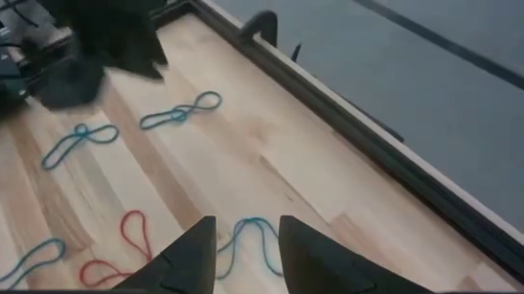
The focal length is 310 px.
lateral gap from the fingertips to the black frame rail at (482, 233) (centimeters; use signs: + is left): -25.0
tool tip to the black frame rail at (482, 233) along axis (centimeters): 17.0
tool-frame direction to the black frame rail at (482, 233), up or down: down
